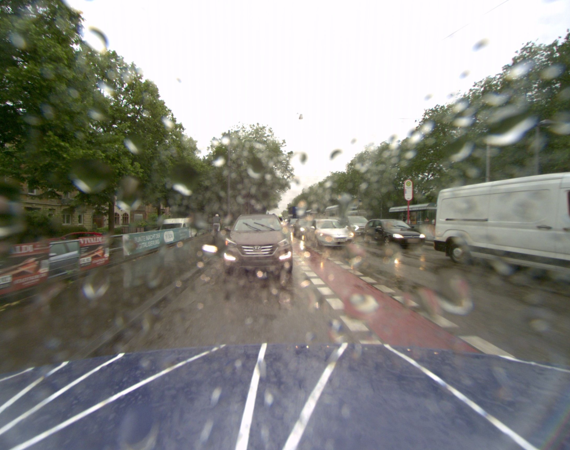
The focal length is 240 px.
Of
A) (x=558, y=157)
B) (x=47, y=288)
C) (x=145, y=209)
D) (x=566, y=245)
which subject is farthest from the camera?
(x=145, y=209)

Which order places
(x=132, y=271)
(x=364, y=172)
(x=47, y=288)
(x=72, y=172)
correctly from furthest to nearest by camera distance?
(x=364, y=172)
(x=72, y=172)
(x=132, y=271)
(x=47, y=288)

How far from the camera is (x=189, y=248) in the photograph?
11867 millimetres

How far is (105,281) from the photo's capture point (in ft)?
18.4

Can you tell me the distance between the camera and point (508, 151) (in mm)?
33947

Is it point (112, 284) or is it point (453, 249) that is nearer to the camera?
point (112, 284)

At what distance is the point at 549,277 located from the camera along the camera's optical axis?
5.63m

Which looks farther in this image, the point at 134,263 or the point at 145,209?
the point at 145,209

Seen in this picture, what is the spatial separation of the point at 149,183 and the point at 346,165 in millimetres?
69959

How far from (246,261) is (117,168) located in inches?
423

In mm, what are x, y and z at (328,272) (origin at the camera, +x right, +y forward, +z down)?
(1224, 7080, 1388)

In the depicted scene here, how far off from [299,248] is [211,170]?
3052 centimetres

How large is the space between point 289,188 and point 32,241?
134ft

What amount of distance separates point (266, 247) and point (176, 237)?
831 centimetres

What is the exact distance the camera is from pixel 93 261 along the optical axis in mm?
5909

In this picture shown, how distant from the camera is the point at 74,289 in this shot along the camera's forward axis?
494cm

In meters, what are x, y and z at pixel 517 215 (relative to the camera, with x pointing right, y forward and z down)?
(5.48, 6.19, -0.22)

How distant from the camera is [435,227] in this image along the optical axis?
28.9 ft

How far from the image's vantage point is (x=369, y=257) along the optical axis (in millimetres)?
9702

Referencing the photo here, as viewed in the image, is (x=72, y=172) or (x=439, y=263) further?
(x=72, y=172)

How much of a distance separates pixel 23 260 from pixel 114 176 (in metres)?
9.35

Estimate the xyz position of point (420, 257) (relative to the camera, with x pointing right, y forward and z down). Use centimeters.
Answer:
(616, 1157, 150)

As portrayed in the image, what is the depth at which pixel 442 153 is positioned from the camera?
39.0m
